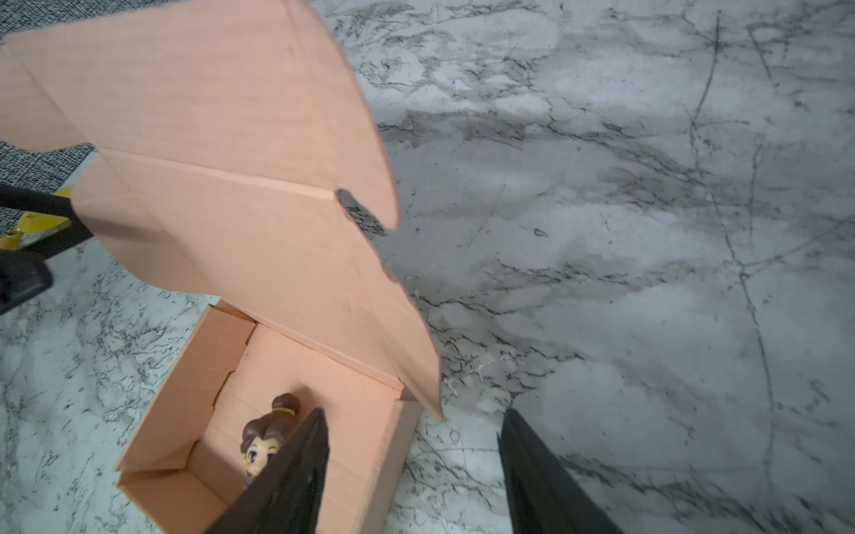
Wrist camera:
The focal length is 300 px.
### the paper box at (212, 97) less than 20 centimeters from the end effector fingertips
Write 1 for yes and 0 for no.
1

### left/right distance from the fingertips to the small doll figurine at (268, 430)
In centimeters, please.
Left: 8 centimeters.

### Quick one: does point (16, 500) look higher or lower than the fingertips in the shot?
Lower.

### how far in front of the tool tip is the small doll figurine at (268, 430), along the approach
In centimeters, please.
5 centimeters.

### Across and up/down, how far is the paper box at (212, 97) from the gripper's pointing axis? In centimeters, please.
Left: 5 centimeters / up: 9 centimeters.

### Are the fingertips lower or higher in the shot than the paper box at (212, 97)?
Lower.

